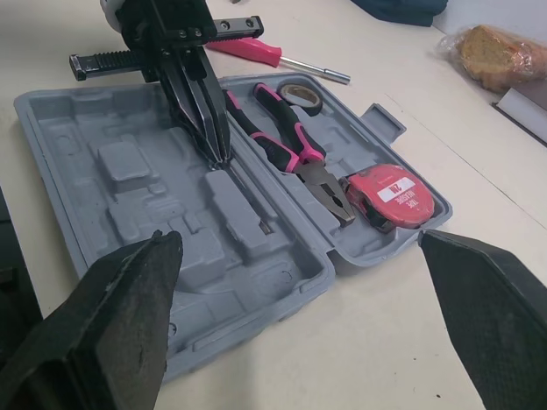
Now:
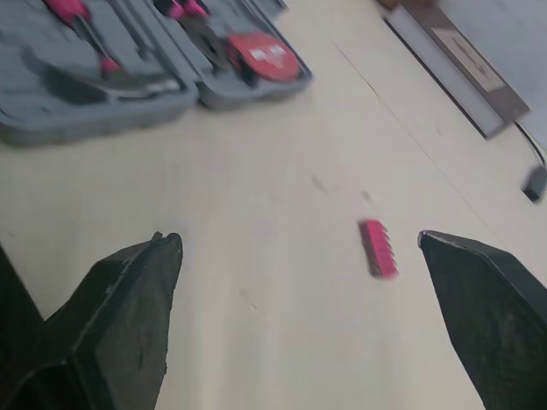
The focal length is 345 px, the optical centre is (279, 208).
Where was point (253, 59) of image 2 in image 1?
[382, 202]
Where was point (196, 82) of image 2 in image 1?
[328, 252]
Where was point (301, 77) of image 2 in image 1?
[439, 213]
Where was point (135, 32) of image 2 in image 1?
[255, 200]
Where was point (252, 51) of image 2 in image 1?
[379, 192]
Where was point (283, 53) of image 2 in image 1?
[412, 185]
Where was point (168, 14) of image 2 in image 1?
[287, 169]
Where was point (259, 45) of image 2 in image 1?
[385, 182]
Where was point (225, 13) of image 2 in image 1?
[338, 148]
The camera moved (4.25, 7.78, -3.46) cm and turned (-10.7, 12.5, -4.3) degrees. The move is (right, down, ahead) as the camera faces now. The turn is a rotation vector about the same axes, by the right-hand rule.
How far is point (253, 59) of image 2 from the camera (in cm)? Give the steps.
In image 1: (382, 202)
Lens distortion: small
Corrected for the turn = (382, 202) rotated by (10.7, -12.5, 4.3) degrees = (307, 143)
Disparity in y = 143 - 59 = 84 px
Pixels from centre = 143 - 208 = -65 px
Depth = (focal length * move down - pixels from centre * move ahead) / disparity = (345 * 7.78 - (-65) * (-3.46)) / 84 = (2684.1 - 224.9) / 84 = 2459.2 / 84 = 29.3 cm
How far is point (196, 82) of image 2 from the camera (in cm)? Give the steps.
In image 1: (328, 252)
Lens distortion: small
Corrected for the turn = (328, 252) rotated by (10.7, -12.5, 4.3) degrees = (251, 188)
Disparity in y = 188 - 82 = 106 px
Pixels from centre = 188 - 208 = -20 px
Depth = (focal length * move down - pixels from centre * move ahead) / disparity = (345 * 7.78 - (-20) * (-3.46)) / 106 = (2684.1 - 69.2) / 106 = 2614.9 / 106 = 24.7 cm
